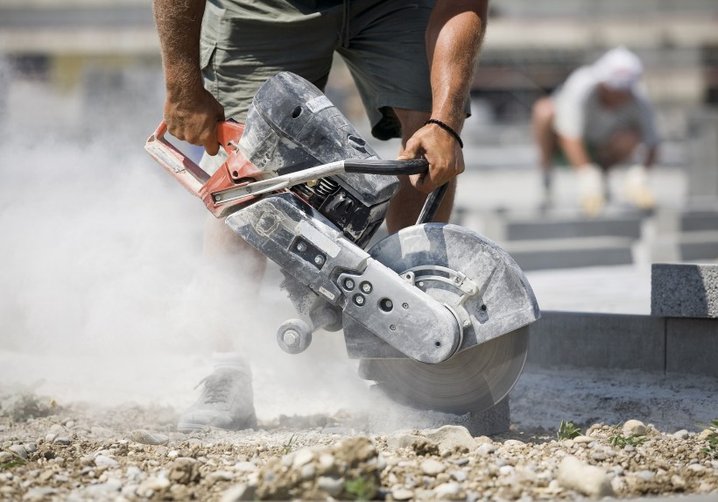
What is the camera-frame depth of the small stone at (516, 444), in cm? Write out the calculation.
Edge pixels: (504, 442), (525, 444)
True size across the view ~ 6.3 cm
Size in the image = sqrt((525 - 504)**2 + (444 - 442)**2) = 21 px
Focal length ~ 1930 px
Distance from the camera = focal length * true size / size in the image = 1930 * 6.3 / 21 = 579.0 cm
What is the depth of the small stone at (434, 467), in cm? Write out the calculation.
Edge pixels: (420, 463), (443, 471)
True size across the view ~ 6.0 cm
Size in the image = sqrt((443 - 420)**2 + (471 - 463)**2) = 24 px
Distance from the camera = focal length * true size / size in the image = 1930 * 6.0 / 24 = 482.5 cm
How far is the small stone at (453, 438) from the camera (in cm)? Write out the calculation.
Edge pixels: (422, 432), (477, 445)
True size across the view ~ 16.2 cm
Size in the image = sqrt((477 - 422)**2 + (445 - 432)**2) = 57 px
Distance from the camera = focal length * true size / size in the image = 1930 * 16.2 / 57 = 548.5 cm
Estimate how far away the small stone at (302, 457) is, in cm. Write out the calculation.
Edge pixels: (291, 465), (313, 453)
True size across the view ~ 5.6 cm
Size in the image = sqrt((313 - 291)**2 + (465 - 453)**2) = 25 px
Distance from the camera = focal length * true size / size in the image = 1930 * 5.6 / 25 = 432.3 cm
